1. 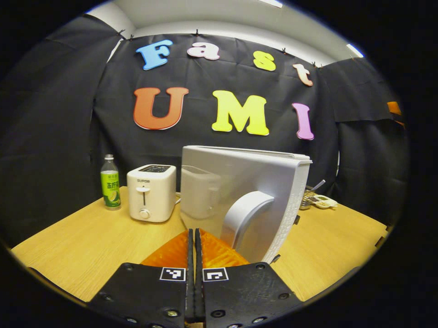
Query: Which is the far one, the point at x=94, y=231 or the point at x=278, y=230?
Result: My answer is the point at x=94, y=231.
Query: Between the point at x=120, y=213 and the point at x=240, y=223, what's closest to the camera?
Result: It's the point at x=240, y=223.
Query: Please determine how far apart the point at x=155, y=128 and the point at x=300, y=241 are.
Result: roughly 32.1 inches
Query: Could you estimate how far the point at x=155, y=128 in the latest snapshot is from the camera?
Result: Close to 27.1 inches.
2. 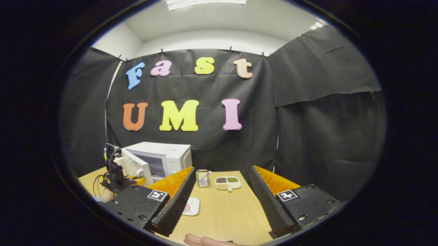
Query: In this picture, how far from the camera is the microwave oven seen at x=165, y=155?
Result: Estimated at 20.2 inches.
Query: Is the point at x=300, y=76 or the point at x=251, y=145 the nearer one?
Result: That's the point at x=300, y=76.
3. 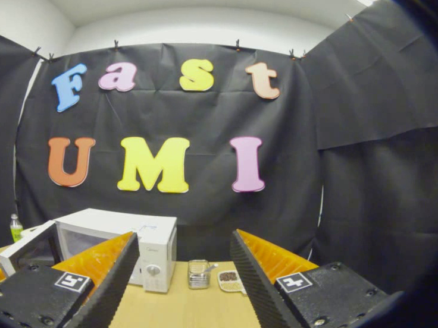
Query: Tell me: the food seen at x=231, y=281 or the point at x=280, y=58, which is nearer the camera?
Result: the food seen at x=231, y=281
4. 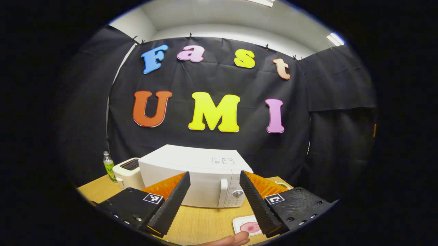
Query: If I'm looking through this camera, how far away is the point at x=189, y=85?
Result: Close to 27.7 inches.
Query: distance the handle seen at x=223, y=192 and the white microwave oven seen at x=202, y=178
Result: My estimate is 3.7 inches.
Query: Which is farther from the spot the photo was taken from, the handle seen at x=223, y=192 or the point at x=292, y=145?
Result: The point at x=292, y=145 sits farther back.
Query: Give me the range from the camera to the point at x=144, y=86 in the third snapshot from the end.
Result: Roughly 32.6 inches.
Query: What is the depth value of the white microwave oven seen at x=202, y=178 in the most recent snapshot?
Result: 11.8 inches or so.
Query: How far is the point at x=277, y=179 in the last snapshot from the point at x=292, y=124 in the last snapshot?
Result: Around 19.8 inches.
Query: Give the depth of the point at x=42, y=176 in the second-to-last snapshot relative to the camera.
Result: 27.0 inches or so.
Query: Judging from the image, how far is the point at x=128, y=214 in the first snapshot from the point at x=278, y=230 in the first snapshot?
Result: Somewhere around 16.7 inches.
